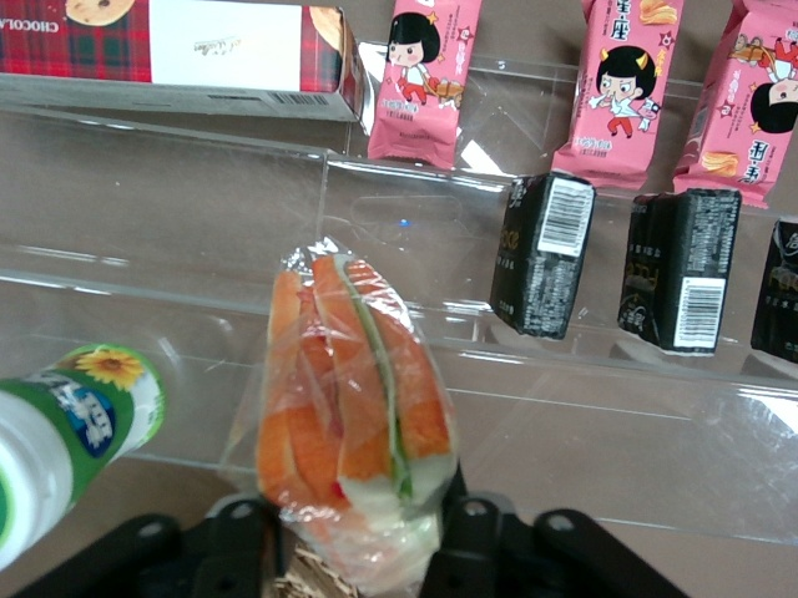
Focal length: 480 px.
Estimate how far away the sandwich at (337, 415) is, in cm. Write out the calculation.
Physical size: about 5.2 cm
Edge pixels: (263, 408), (455, 426)
Apparent size = sqrt((455 - 263)^2 + (426 - 408)^2) = 193 px
Depth = focal length * physical size / apparent size = 480 * 5.2 / 193 = 12.9 cm
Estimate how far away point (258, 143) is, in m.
0.338
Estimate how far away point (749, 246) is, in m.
0.267
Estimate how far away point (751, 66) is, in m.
0.270
